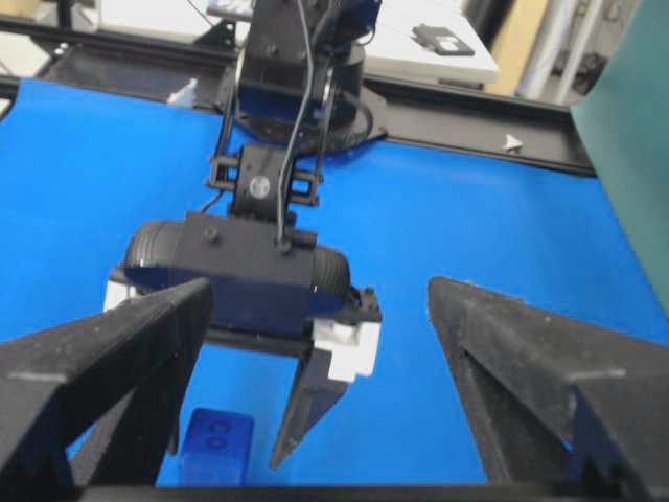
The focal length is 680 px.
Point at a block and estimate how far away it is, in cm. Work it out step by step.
Position in the image: (217, 445)
Endpoints: (183, 445), (248, 454)
Span in the image = √((248 - 183)² + (454 - 445)²) = 66 px
Physical span ≈ 3.5 cm
Depth = focal length × physical span / span in the image = 680 × 3.5 / 66 = 36.1 cm
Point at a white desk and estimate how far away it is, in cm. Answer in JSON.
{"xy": [418, 65], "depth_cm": 115.0}
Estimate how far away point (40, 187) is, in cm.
60.9
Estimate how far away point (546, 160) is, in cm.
82.7
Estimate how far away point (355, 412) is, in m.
0.48
